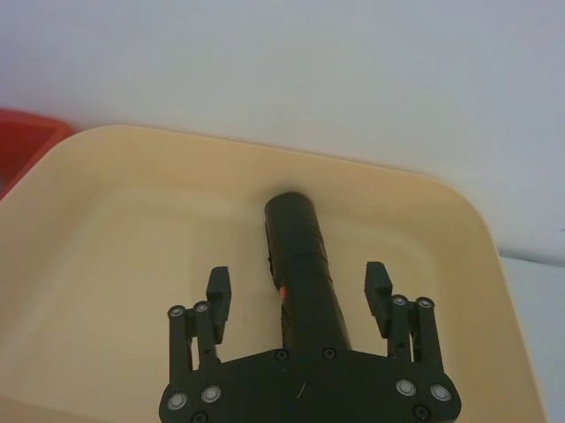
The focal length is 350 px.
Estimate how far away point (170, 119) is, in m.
0.303
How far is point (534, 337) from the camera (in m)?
0.282
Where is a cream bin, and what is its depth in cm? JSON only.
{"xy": [116, 219], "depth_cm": 32.5}
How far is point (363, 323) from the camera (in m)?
0.290
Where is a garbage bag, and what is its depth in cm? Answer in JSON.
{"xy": [303, 264], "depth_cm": 25.2}
